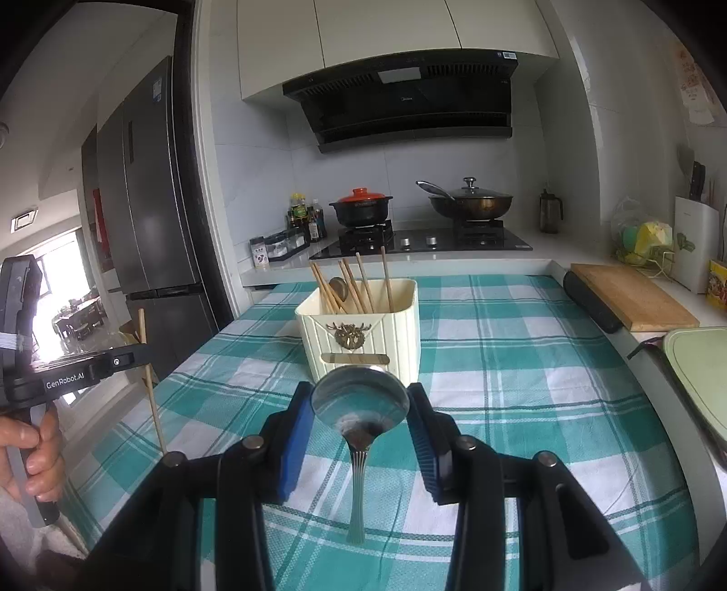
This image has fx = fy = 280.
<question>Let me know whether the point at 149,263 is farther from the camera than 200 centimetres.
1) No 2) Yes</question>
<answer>1)</answer>
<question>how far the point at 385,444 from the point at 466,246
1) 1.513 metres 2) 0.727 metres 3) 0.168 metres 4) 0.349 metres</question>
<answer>2)</answer>
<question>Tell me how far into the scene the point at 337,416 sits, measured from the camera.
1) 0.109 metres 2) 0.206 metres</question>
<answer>1)</answer>
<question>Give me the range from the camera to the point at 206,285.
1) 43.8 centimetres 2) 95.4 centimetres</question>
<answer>2)</answer>
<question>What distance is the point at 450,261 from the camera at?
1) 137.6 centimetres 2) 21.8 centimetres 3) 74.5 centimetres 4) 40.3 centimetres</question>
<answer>3)</answer>
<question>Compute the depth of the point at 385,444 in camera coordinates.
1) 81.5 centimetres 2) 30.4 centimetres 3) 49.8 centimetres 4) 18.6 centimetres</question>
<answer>2)</answer>
